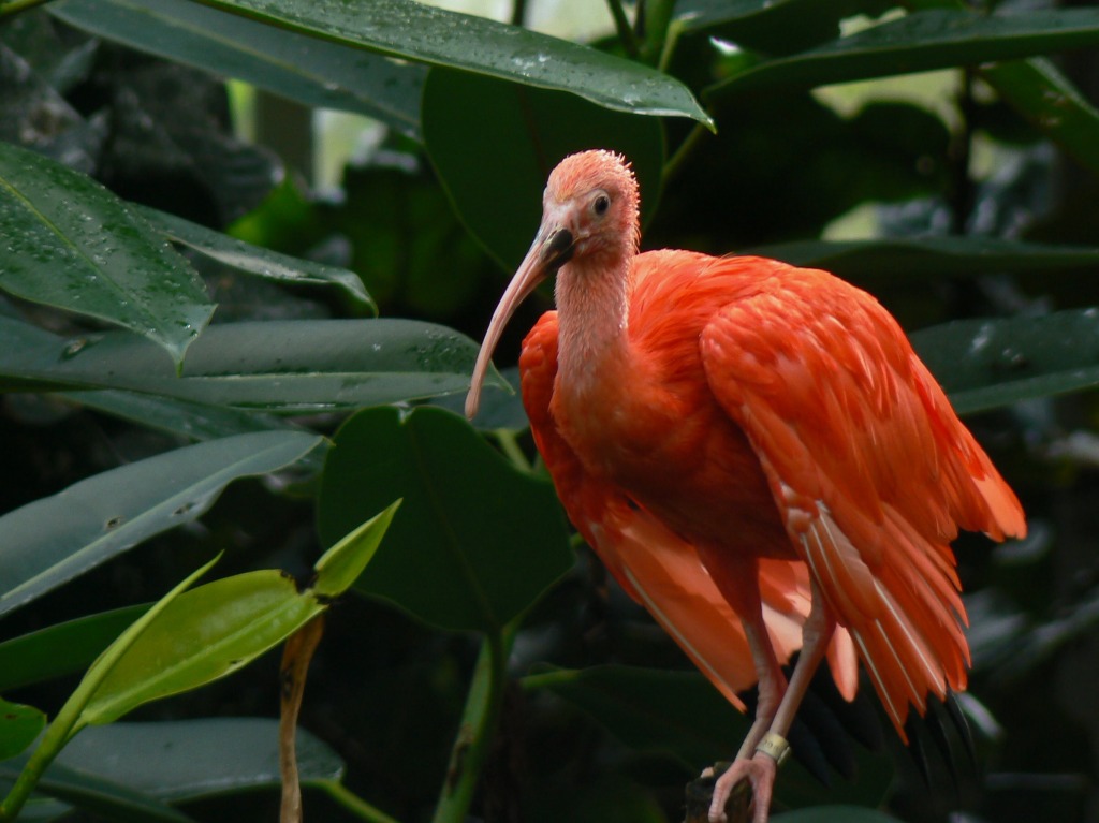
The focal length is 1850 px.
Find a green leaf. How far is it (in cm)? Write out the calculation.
Position in the image: (221, 629)
Edges: (81, 713), (397, 503)
Span in the image = √((397 − 81)² + (713 − 503)²) = 379 px
Actual span ≈ 15.5 cm
Distance from the camera = focal length × actual span / span in the image = 1850 × 15.5 / 379 = 75.7 cm
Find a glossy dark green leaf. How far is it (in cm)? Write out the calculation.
Position in the image: (194, 758)
Edges: (60, 755), (341, 762)
Span in the image = √((341 − 60)² + (762 − 755)²) = 281 px
Actual span ≈ 15.8 cm
Distance from the camera = focal length × actual span / span in the image = 1850 × 15.8 / 281 = 104.0 cm
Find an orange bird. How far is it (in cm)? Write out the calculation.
Position in the image: (751, 459)
Edges: (543, 195), (939, 695)
Span in the image = √((939 − 543)² + (695 − 195)²) = 638 px
Actual span ≈ 36.9 cm
Distance from the camera = focal length × actual span / span in the image = 1850 × 36.9 / 638 = 107.0 cm
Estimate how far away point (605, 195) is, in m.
1.037
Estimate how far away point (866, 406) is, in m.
1.054
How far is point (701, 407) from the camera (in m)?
1.072
